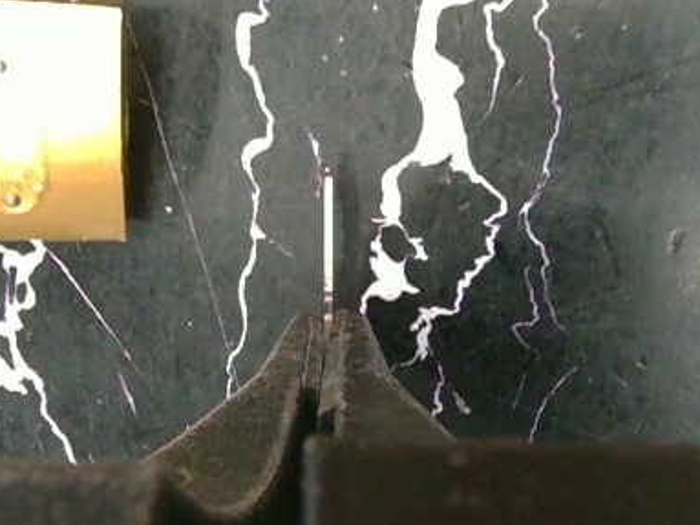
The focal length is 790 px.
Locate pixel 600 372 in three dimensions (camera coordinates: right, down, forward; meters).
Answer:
(0.046, 0.020, 0.146)

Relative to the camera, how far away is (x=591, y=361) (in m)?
0.15

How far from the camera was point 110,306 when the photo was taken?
0.18m

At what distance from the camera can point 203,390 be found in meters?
0.18

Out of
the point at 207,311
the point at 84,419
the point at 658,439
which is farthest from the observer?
the point at 84,419

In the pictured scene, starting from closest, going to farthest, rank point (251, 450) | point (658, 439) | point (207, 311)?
point (251, 450) → point (658, 439) → point (207, 311)

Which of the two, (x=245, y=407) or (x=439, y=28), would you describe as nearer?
(x=245, y=407)

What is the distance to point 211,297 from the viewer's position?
0.562ft

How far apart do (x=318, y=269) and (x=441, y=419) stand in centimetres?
3.9

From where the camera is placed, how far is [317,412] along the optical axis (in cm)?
10.4

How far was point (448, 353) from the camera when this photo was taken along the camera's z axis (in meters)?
0.16

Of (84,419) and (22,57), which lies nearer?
(22,57)

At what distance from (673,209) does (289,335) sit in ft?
0.22

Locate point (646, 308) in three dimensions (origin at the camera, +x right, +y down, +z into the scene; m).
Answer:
(0.053, 0.008, 0.140)

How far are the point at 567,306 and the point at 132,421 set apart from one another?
0.11 metres

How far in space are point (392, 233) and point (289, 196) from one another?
0.02 m

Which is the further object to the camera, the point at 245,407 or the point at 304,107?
the point at 304,107

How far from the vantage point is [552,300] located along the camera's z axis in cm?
14.5

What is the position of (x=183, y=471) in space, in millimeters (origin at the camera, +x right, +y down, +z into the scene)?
(-16, 20, 78)

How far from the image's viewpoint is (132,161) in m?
0.17

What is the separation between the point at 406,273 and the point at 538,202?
1.15 inches

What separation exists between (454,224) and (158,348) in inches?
2.97

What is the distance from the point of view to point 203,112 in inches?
6.26
